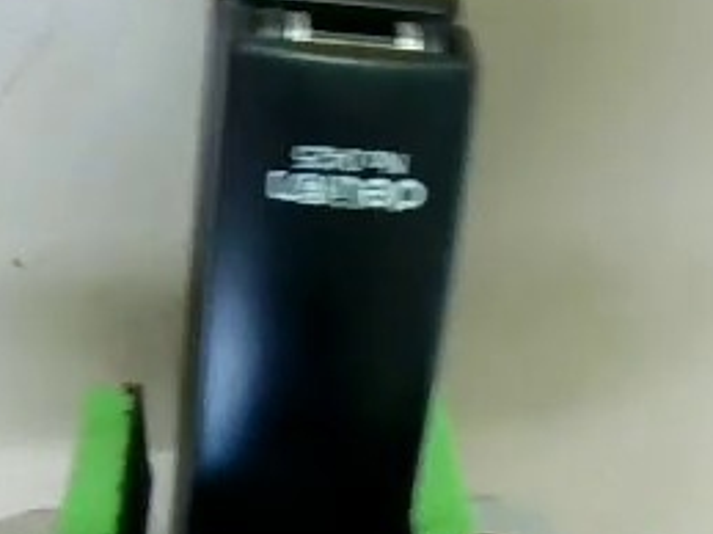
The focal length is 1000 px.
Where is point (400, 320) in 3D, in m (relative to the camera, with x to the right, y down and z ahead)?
(0.005, 0.006, 0.111)

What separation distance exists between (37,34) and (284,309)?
55 millimetres

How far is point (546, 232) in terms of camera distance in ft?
0.508

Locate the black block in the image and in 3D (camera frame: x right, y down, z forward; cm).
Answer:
(323, 345), at (-0.4, 0.9, 11.0)

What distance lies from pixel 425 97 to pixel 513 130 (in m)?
0.043

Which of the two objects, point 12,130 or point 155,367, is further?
point 155,367

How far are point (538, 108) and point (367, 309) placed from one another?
0.167 feet

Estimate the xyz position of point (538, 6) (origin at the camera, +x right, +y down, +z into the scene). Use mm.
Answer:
(26, -36, 137)

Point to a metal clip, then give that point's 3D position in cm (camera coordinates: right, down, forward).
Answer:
(339, 17), at (-0.2, -2.8, 11.2)

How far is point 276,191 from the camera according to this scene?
10.7 centimetres

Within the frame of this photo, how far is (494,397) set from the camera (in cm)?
17.0

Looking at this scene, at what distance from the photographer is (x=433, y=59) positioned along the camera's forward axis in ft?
0.348

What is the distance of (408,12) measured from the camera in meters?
0.116

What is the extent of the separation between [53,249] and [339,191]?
0.058 m

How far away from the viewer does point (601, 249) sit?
0.518 ft

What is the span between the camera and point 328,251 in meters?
0.108

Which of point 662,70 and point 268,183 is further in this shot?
point 662,70

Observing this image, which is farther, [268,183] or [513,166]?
[513,166]

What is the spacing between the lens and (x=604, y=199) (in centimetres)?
15.3
